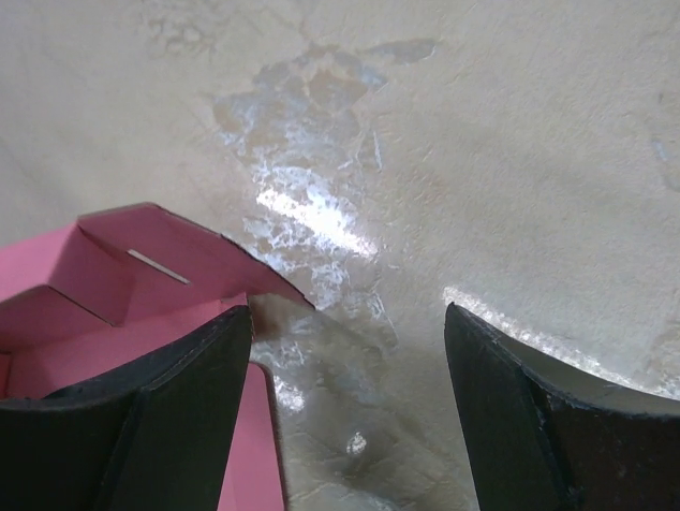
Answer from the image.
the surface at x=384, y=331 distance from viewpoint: 0.17 m.
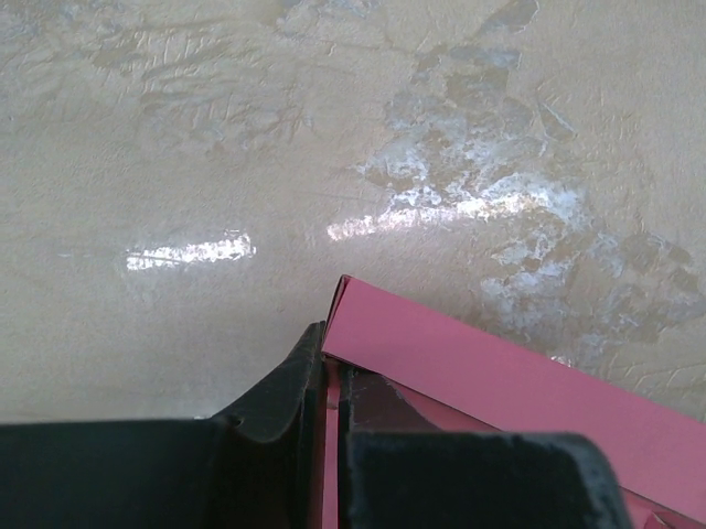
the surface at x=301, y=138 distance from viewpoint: 0.19 m.
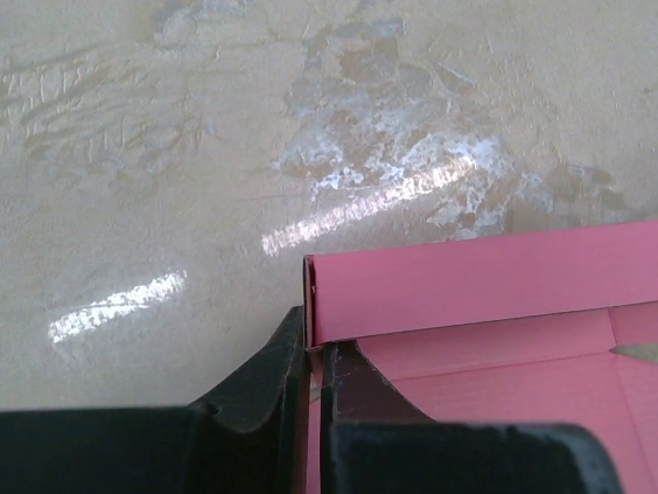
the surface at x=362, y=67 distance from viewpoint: 0.20 m.
